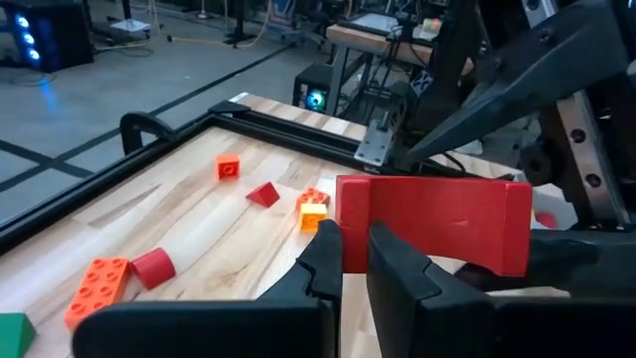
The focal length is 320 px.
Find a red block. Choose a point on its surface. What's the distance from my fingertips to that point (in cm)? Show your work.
Where the fingertips would meet: pixel (350, 238), depth: about 11.0 cm
Red block: pixel (460, 218), depth: about 10.7 cm
Forward = object depth - fingertip depth = 10.7 - 11.0 = -0.3 cm
Right of the fingertips: about 3.7 cm
Down from the fingertips: about -0.7 cm
Total distance = sqrt(forward^2 + right^2 + down^2) = sqrt((-0.3)^2 + 3.7^2 + (-0.7)^2) = 3.8 cm
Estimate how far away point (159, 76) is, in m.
3.24
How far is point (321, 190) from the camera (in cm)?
50.2
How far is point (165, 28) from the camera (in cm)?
466.3
